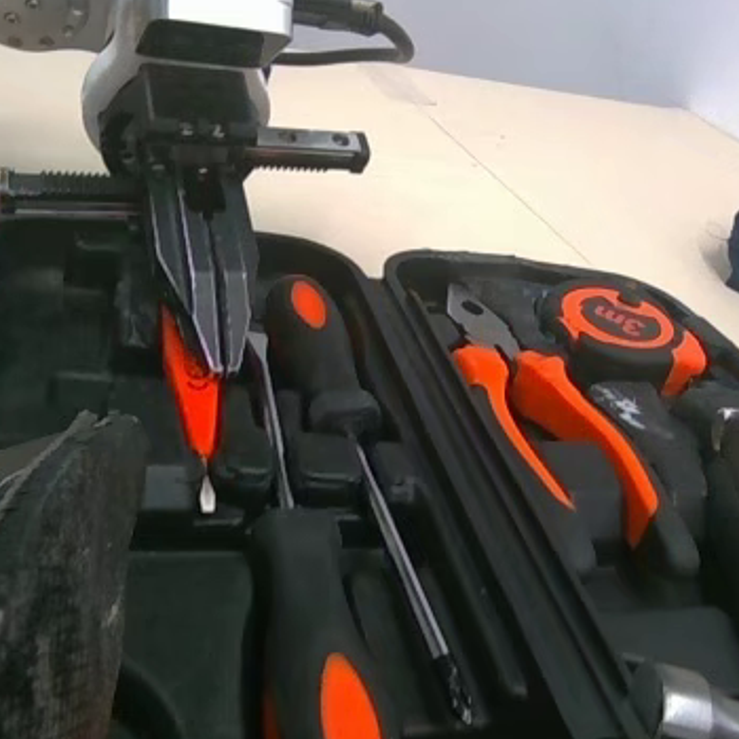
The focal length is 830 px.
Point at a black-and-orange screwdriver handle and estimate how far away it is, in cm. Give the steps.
Position in the image: (328, 723)
Edges: (265, 687), (377, 678)
Size in the image = sqrt((377 - 265)^2 + (687 - 678)^2) = 112 px
True size: about 2.2 cm
Depth = focal length * true size / size in the image = 830 * 2.2 / 112 = 16.3 cm
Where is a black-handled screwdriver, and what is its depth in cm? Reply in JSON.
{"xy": [309, 338], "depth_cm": 26.8}
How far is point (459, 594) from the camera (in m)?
0.197
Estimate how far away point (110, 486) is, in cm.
8.6
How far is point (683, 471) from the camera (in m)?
0.257
